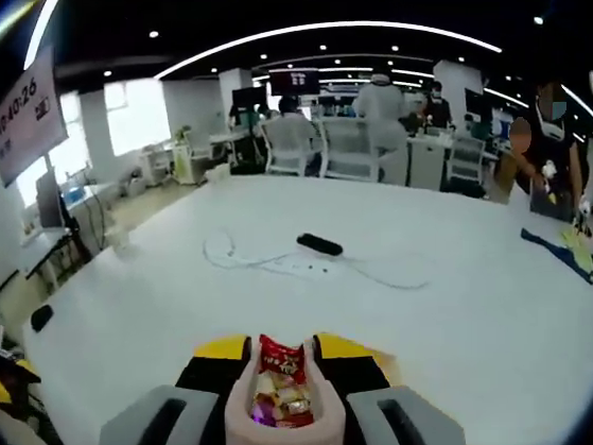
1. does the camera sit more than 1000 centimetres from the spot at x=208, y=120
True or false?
false
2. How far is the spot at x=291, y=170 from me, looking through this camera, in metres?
2.070 metres
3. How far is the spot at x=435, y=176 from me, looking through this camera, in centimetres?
226.3 centimetres
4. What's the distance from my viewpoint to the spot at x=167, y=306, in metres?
0.376 metres
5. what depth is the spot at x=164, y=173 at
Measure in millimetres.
4099 millimetres
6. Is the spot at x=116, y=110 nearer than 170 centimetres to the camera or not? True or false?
false
